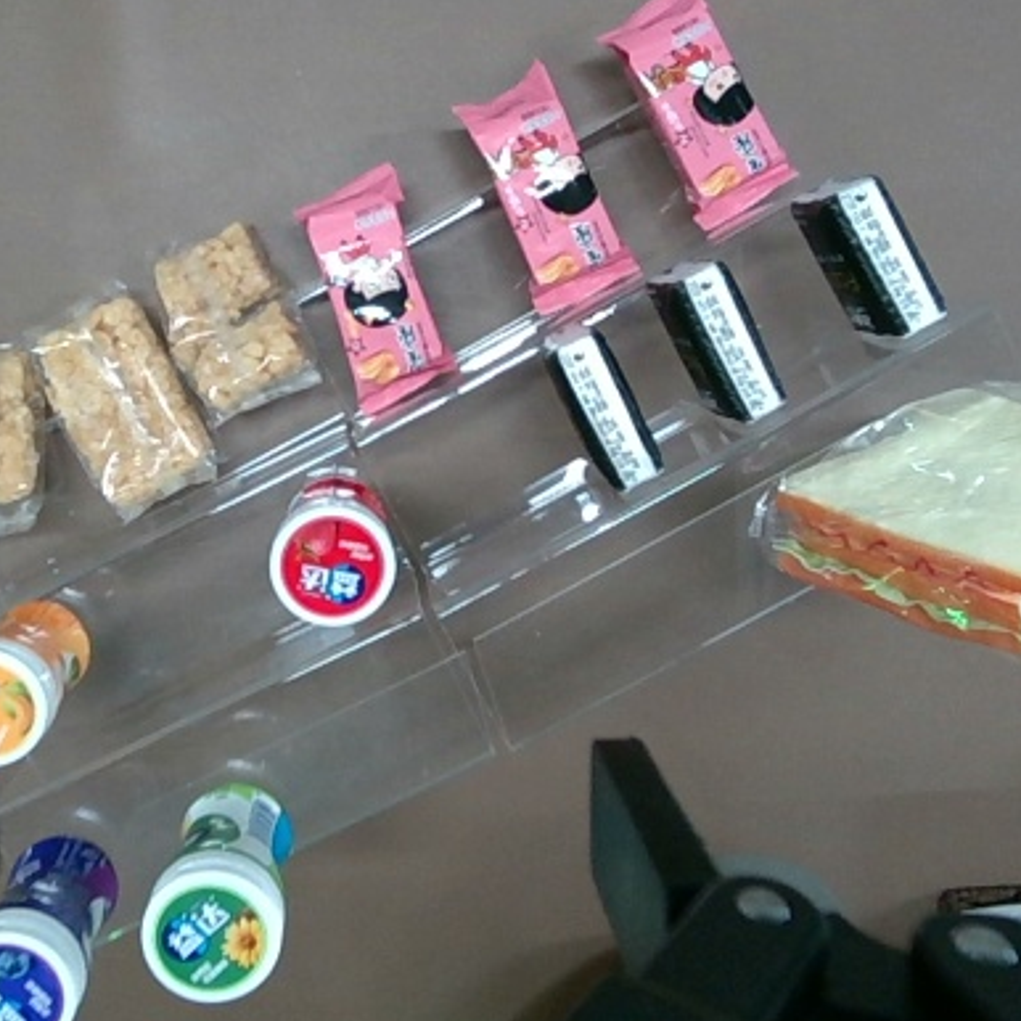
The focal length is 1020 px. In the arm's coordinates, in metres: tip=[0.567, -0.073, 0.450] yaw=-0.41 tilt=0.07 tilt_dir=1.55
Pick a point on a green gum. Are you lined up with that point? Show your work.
Green gum: at (210, 919)
Where the gripper would land: (374, 441)
Gap right in the image ~ -0.062 m
Gap up in the image ~ -0.162 m
Image right, in the arm's axes = (cos(yaw), sin(yaw)) = (cos(-0.41), sin(-0.41)) = (0.917, -0.399)
Image up, in the arm's axes = (-sin(yaw), cos(yaw)) = (0.399, 0.917)
Move = gap right * image right + gap up * image up = -0.062 * (0.917, -0.399) + (-0.162) * (0.399, 0.917) = (-0.121, -0.124) m
Target = tip + move = (0.567, -0.073) + (-0.121, -0.124) = (0.446, -0.197) m
Distance to move = sqrt((-0.121)**2 + (-0.124)**2) = 0.173 m
Lined up (within 0.02 m)? 0.173 >= 0.02, so no
